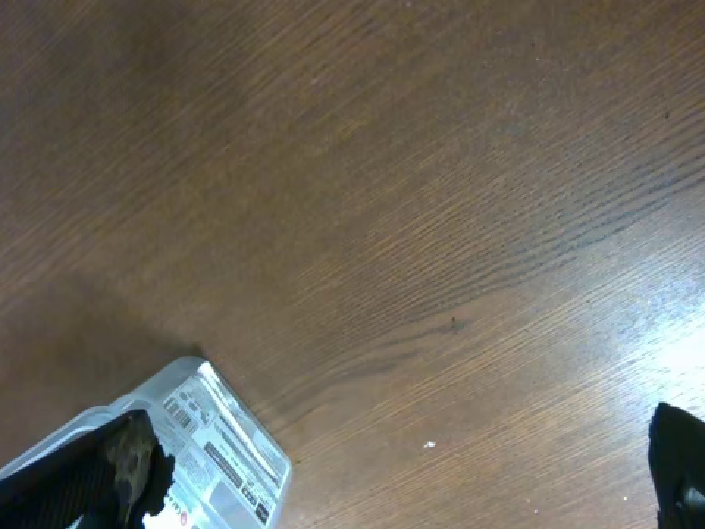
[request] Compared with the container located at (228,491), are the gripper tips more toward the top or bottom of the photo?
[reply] top
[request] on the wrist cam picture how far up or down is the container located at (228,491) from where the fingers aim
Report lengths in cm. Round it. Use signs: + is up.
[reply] -15
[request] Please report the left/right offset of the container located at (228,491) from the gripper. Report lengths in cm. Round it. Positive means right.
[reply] -8
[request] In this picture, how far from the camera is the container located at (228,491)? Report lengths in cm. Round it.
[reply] 25
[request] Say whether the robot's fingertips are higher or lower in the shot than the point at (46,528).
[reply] higher
